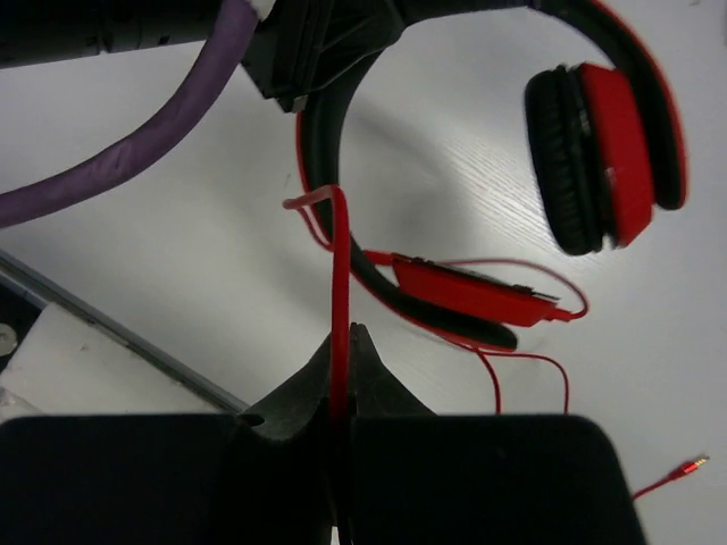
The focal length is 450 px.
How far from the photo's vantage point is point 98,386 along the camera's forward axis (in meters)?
0.392

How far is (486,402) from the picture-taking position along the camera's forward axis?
0.398m

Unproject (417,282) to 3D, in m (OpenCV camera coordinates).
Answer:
(0.024, 0.003, 0.212)

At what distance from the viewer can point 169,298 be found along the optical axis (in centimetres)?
39.1

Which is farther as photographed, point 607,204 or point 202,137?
point 202,137

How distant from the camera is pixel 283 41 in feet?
0.551

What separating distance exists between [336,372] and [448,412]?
326 mm

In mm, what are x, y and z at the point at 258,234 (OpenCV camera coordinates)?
(-93, -36, 389)

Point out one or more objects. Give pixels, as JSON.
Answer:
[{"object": "thin red cable", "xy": [339, 285]}]

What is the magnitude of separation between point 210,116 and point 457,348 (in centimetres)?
29.3

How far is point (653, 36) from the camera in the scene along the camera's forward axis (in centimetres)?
38.0

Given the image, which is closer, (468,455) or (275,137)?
(468,455)

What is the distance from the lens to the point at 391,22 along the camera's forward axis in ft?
0.743

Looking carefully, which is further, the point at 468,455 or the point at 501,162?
the point at 501,162

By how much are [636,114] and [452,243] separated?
0.711 ft

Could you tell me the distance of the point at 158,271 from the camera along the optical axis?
15.33 inches

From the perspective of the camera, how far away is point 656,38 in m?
0.380

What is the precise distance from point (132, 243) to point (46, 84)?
0.154 metres
